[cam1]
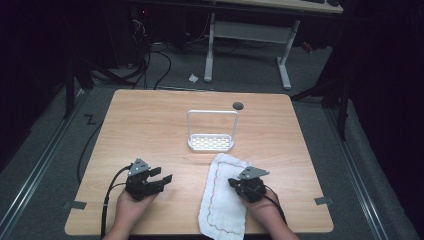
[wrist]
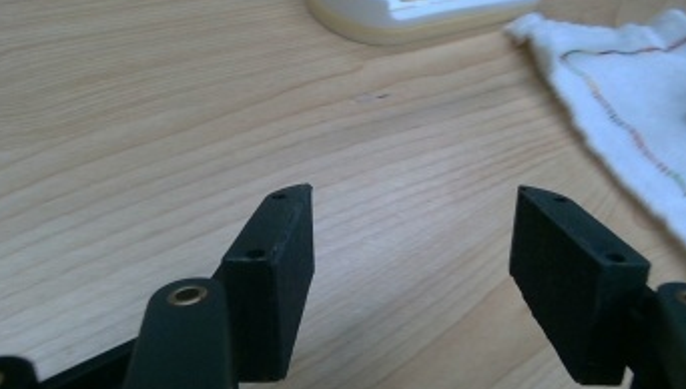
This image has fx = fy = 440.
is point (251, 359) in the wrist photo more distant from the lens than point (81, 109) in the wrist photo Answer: no
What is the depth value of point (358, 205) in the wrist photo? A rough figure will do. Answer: 0.16 meters
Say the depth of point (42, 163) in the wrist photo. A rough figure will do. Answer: 0.15 meters
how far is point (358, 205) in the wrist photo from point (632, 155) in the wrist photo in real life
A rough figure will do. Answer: 0.14 meters
